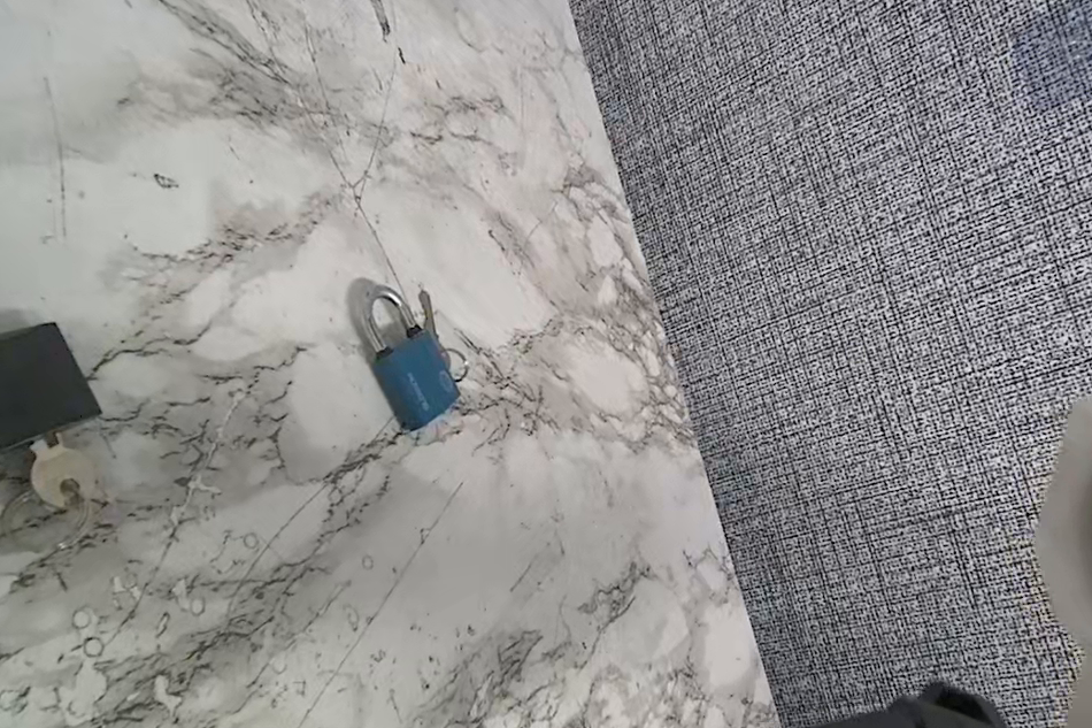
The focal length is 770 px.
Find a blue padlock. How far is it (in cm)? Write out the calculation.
Pixel: (418, 378)
Endpoints: (378, 285), (442, 413)
Span in the image = √((442 - 378)² + (413 - 285)²) = 143 px
True span ≈ 6.6 cm
Distance from the camera = focal length × true span / span in the image = 770 × 6.6 / 143 = 35.5 cm
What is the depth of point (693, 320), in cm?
72.9
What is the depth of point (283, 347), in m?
0.308
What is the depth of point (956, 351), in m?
0.633
